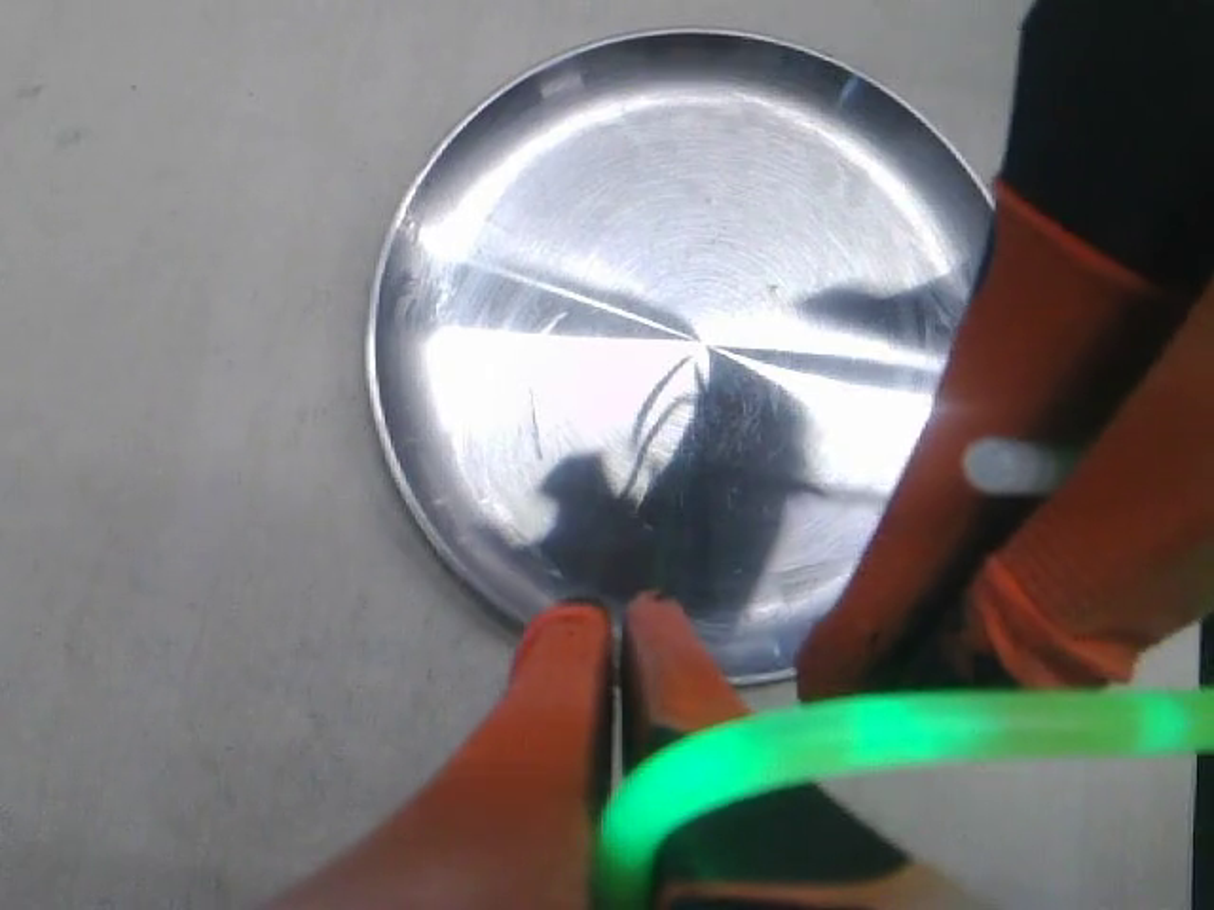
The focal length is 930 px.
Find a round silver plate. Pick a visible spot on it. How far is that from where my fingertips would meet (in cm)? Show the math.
Where the fingertips would meet: pixel (616, 661), depth: about 12.0 cm
Round silver plate: pixel (676, 273), depth: about 38.2 cm
Forward = object depth - fingertip depth = 38.2 - 12.0 = 26.2 cm
Right of the fingertips: about 2.8 cm
Down from the fingertips: about -8.8 cm
Distance = sqrt(forward^2 + right^2 + down^2) = sqrt(26.2^2 + 2.8^2 + (-8.8)^2) = 27.8 cm
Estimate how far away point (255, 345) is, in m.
0.36
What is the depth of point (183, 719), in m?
0.34
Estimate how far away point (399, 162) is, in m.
0.38
